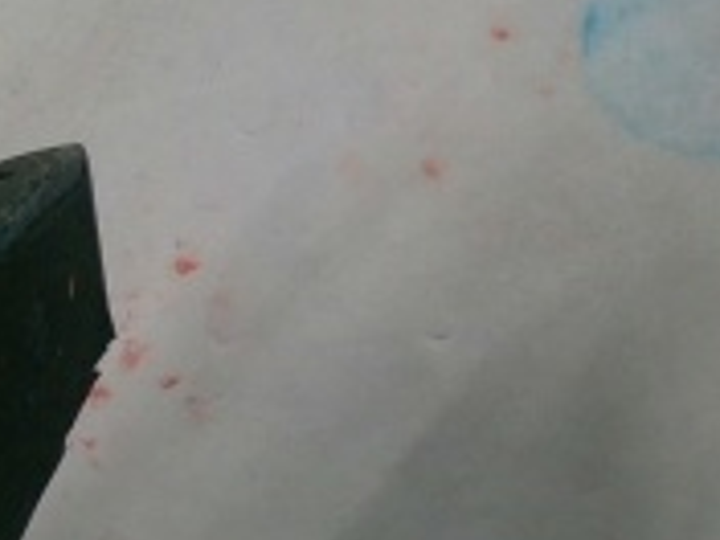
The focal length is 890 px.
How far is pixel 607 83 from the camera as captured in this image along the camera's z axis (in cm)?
14.7

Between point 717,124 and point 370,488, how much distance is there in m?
0.078

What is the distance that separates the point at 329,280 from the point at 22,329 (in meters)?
0.066

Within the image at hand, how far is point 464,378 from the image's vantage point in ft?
0.438

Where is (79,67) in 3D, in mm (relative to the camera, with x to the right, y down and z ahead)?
(-58, -42, 184)

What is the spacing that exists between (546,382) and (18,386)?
0.244 ft

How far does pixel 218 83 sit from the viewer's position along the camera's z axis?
171 millimetres

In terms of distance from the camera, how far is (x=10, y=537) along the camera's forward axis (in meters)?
0.083

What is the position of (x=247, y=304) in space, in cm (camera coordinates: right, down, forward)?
(-1.9, 0.6, 14.9)

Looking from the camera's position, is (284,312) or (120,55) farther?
(120,55)

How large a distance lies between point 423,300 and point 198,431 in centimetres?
4.1

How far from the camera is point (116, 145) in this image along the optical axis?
17.2 cm

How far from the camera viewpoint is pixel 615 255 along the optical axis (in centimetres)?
13.5

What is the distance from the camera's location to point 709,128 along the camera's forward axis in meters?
0.139

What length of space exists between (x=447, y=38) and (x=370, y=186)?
0.032 meters

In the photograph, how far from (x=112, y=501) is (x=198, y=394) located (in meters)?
0.021

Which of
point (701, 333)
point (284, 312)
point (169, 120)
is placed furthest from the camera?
point (169, 120)

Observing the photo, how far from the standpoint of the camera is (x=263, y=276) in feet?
0.495

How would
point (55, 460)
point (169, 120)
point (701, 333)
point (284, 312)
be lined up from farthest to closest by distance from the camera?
1. point (169, 120)
2. point (284, 312)
3. point (701, 333)
4. point (55, 460)

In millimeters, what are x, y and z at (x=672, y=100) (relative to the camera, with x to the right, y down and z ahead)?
(51, -28, 143)

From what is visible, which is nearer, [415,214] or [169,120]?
[415,214]

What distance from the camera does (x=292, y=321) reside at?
146 mm

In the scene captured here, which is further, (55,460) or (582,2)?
(582,2)
